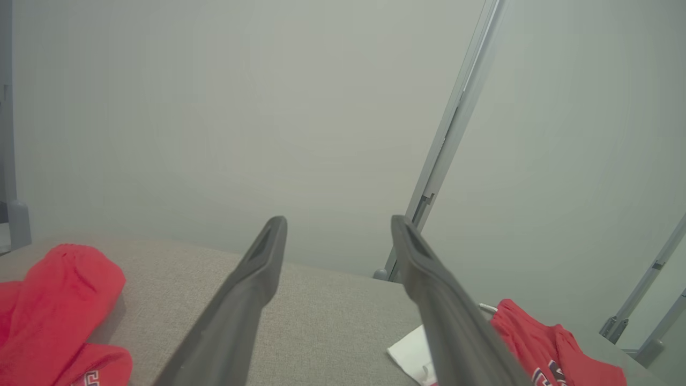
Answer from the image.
How much distance separates the camera from point (135,208)? Round it. Reply in plain English.
25 inches or so.

Depth estimate for point (436,13), please. Round it. Reply in plain English.
Point (436,13) sits about 24 inches away.

At what distance from the camera does point (104,116) appear? Round it. Reply in plain English.
Roughly 22 inches.

How far away does point (473,158) sit from the point where this was shot? Round it. Reply in plain English.
Somewhere near 28 inches.

Which sits in front relative to the camera, point (318,178) or point (404,301)? Reply in plain English.
That's point (404,301).

